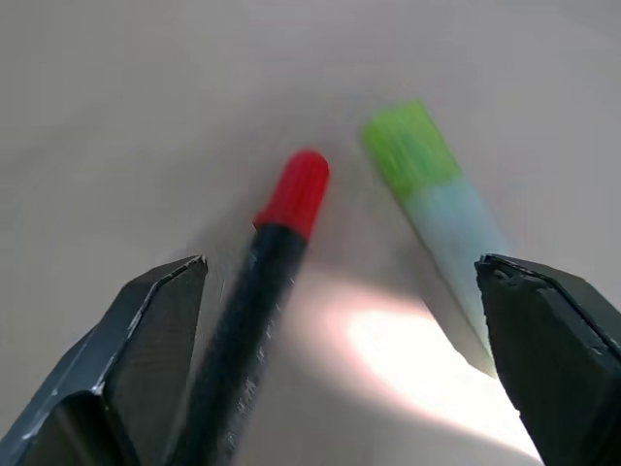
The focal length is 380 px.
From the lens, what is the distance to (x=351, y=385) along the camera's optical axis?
0.381 feet

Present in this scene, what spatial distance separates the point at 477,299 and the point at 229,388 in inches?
3.43

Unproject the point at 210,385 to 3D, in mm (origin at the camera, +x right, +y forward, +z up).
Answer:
(-26, 103, -42)

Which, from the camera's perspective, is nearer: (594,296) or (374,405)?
(594,296)

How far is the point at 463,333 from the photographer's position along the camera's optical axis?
0.128 metres

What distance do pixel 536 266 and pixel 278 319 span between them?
73 millimetres

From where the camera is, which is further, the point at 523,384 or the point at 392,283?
the point at 392,283

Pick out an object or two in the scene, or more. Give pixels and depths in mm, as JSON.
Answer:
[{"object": "bright green cap", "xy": [426, 183], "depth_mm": 140}, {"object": "red cap", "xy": [297, 196], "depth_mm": 129}]

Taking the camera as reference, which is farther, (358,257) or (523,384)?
(358,257)

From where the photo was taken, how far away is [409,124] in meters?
0.147

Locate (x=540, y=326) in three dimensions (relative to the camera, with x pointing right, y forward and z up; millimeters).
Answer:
(44, 70, -18)

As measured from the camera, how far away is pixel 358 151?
146 mm

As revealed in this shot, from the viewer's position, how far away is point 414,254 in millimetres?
135

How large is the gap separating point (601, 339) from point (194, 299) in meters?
0.080

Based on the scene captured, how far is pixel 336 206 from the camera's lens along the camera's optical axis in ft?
0.451

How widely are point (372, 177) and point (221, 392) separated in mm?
89

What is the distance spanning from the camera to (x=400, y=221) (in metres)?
0.138

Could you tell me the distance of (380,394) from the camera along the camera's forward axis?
116mm
